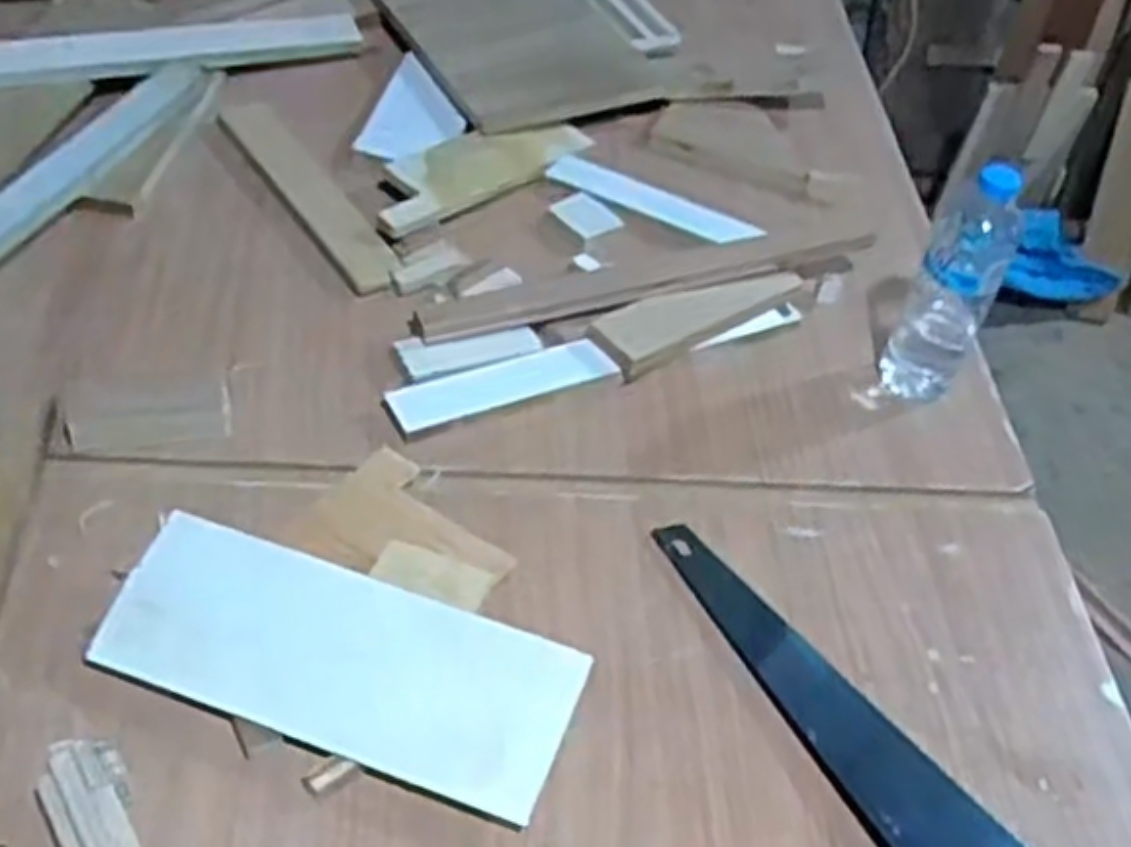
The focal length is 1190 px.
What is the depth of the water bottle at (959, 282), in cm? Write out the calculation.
Endpoints: (1009, 161), (904, 401)
True size ≈ 21.9 cm
Apparent size = √((1009 - 904)² + (401 - 161)²) = 262 px
Distance from the camera = focal length · true size / apparent size = 1190 · 21.9 / 262 = 99.5 cm
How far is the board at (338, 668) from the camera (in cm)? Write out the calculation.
Endpoints: (126, 578), (562, 745)
True size ≈ 30.6 cm
Apparent size = √((562 - 126)² + (745 - 578)²) = 467 px
Distance from the camera = focal length · true size / apparent size = 1190 · 30.6 / 467 = 78.0 cm
